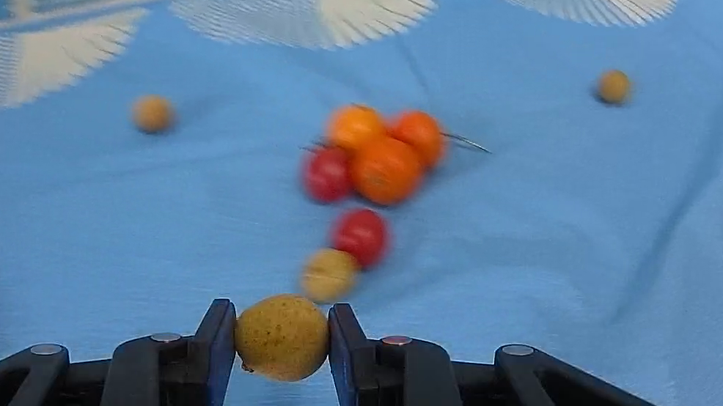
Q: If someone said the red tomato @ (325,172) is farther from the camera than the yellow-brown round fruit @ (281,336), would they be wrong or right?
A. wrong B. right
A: B
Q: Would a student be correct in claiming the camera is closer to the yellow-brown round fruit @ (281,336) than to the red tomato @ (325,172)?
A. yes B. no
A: A
